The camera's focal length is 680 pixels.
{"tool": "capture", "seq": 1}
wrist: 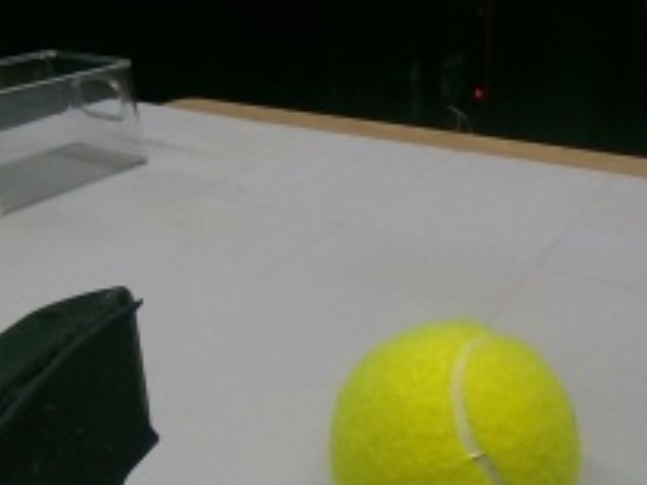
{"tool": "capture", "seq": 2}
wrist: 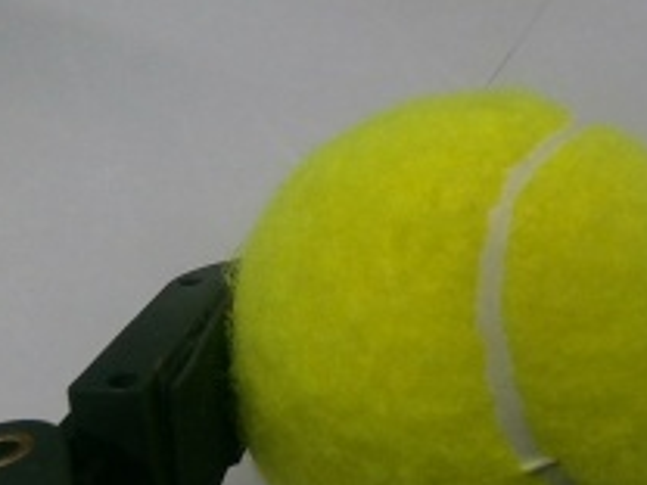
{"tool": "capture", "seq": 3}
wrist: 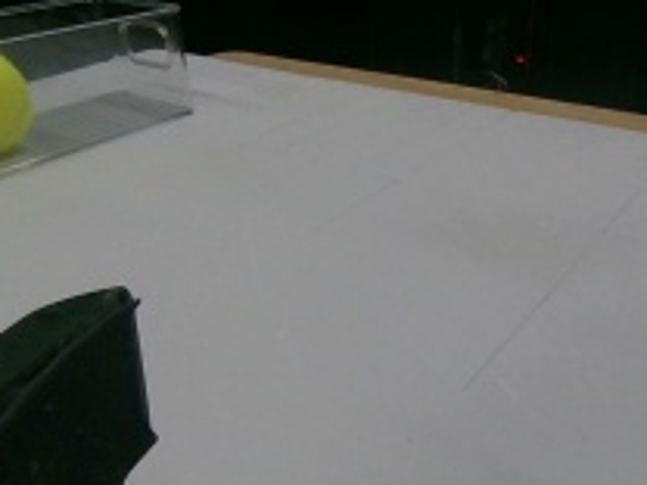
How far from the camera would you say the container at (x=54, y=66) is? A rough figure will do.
Around 43cm.
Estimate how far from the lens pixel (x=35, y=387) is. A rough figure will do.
I'd say 7cm.
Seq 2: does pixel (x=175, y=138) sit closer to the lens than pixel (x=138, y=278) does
no
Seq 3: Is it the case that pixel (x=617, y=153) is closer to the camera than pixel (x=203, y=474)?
no
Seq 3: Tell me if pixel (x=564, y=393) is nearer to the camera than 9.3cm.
no
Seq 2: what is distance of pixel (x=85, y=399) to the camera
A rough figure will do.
About 7cm.
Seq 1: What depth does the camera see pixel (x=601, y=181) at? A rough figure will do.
43cm or so.
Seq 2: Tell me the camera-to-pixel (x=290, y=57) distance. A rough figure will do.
About 20cm from the camera.
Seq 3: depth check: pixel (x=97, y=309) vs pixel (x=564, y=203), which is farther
Pixel (x=564, y=203), I'd say.
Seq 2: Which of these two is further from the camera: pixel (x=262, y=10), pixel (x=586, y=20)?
Pixel (x=262, y=10).
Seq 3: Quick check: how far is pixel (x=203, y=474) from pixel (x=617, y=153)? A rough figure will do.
It comes to 31cm.
